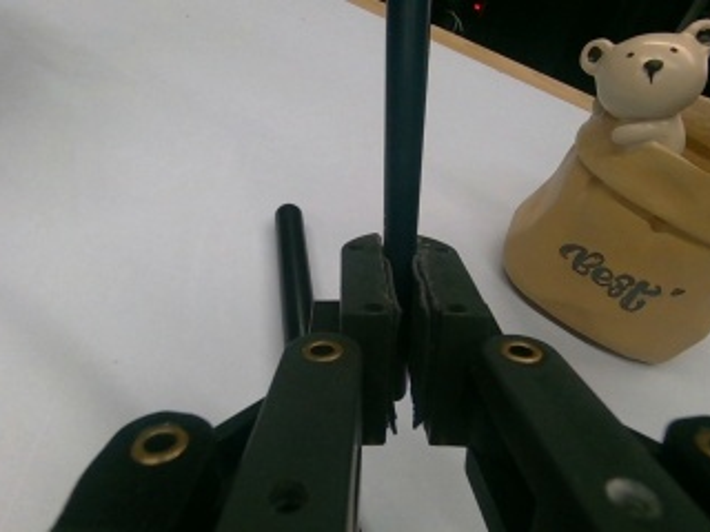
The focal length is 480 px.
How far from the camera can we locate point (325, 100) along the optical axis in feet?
0.96

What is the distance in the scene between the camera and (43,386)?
138mm

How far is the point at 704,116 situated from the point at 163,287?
8.26 inches

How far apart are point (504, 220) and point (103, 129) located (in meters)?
0.20

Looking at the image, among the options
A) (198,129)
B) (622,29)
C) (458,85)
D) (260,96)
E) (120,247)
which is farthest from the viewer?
(622,29)

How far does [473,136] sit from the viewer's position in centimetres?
29.4

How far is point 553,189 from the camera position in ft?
0.59

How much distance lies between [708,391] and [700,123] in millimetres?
102

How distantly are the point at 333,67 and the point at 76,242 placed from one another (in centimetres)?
21.5

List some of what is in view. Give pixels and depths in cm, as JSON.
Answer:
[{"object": "holder", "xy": [664, 260], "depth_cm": 15.1}, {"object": "handle", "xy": [404, 134], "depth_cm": 7.5}]

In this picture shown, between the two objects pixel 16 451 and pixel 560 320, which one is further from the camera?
pixel 560 320

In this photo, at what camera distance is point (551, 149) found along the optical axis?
299mm

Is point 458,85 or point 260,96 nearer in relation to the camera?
point 260,96

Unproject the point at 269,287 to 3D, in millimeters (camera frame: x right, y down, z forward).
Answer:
(-32, 8, 180)

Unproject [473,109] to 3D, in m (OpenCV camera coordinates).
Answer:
(0.079, -0.104, 0.321)

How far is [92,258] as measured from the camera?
0.17 m

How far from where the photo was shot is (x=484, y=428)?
7.1cm

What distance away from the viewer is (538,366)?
0.216 feet
